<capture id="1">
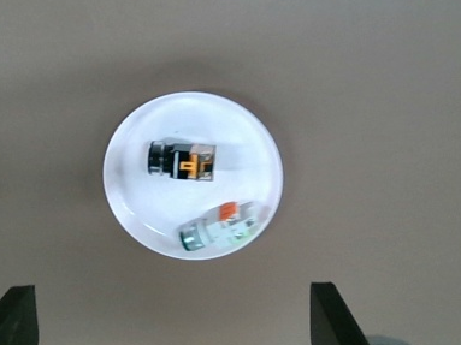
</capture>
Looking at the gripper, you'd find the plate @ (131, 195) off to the left in this shot.
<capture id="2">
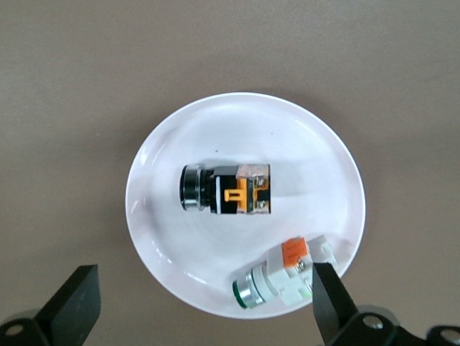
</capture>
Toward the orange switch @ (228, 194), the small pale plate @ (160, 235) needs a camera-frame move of 5.7 cm to the right, 4.1 cm up and 4.4 cm back.
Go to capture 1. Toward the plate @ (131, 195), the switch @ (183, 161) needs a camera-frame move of 5.8 cm to the left, 4.0 cm down and 4.4 cm forward.
